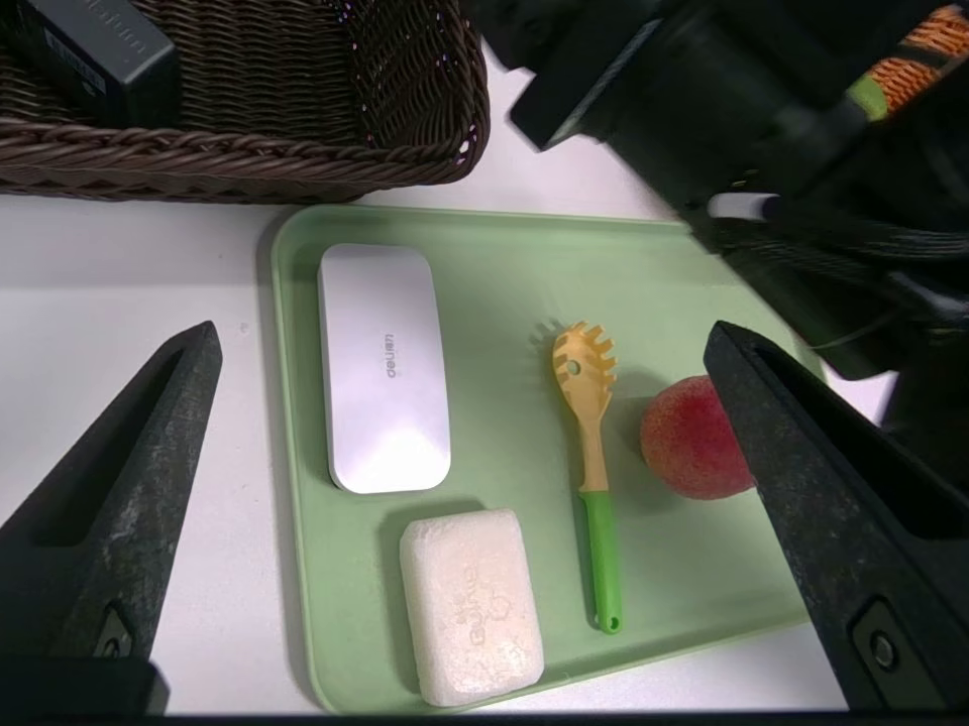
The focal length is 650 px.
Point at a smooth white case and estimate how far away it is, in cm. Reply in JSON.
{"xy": [383, 341], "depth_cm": 33.0}
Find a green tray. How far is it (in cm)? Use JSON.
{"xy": [535, 273], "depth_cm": 41.5}
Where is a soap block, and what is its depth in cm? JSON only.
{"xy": [472, 611], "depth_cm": 31.0}
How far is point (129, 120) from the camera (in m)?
0.31
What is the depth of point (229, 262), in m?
0.35
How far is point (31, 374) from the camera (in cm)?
30.5
